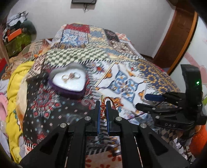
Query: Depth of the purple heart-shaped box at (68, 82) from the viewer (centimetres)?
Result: About 18 centimetres
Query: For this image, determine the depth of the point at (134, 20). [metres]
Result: About 1.16 metres
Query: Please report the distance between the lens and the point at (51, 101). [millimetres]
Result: About 154 millimetres
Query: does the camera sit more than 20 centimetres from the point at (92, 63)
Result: Yes
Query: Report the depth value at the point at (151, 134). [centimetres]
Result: About 5 centimetres
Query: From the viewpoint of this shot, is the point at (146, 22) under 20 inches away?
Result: No
